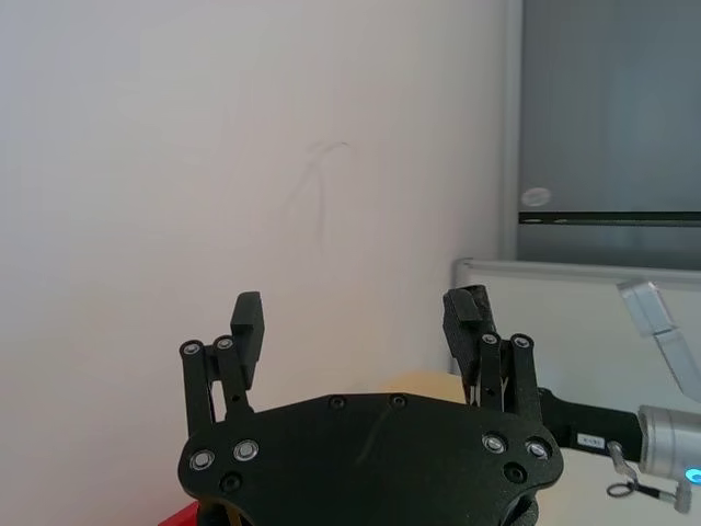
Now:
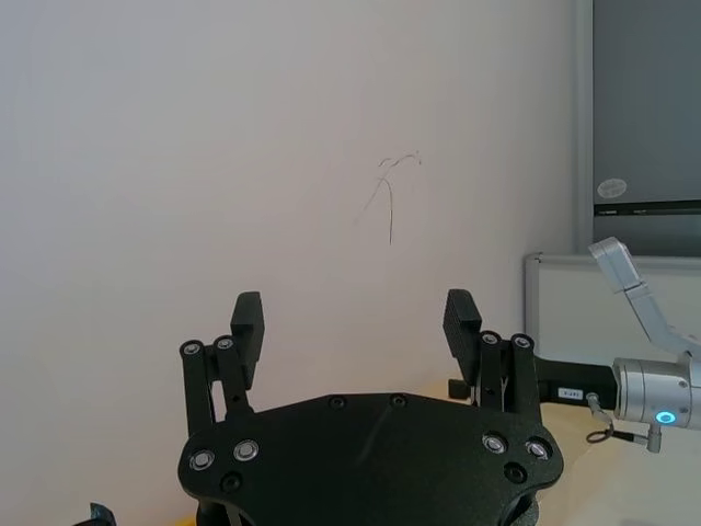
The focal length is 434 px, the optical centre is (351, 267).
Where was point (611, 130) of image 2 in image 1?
[537, 139]
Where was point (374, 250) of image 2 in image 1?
[300, 247]
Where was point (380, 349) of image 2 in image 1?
[304, 361]
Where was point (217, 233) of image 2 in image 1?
[99, 216]
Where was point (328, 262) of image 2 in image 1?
[245, 259]
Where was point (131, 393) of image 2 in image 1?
out of view
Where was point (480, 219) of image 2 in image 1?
[413, 220]
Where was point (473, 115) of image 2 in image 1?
[410, 108]
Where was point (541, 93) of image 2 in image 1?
[474, 95]
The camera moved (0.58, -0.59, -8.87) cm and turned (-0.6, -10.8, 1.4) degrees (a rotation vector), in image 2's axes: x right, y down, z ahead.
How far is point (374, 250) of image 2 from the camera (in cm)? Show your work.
In image 1: (300, 247)
Lens distortion: small
Without the rotation = (300, 247) rotated by (0.6, 10.8, -1.4) degrees = (382, 243)
Shift in x = 382 - 374 = 8 px, too small to triangulate
Depth: about 68.5 cm
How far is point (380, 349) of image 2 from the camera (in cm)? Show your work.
In image 1: (304, 361)
Lens distortion: small
Without the rotation = (304, 361) rotated by (0.6, 10.8, -1.4) degrees = (388, 356)
Shift in x = 388 - 380 = 8 px, too small to triangulate
Depth: about 71.0 cm
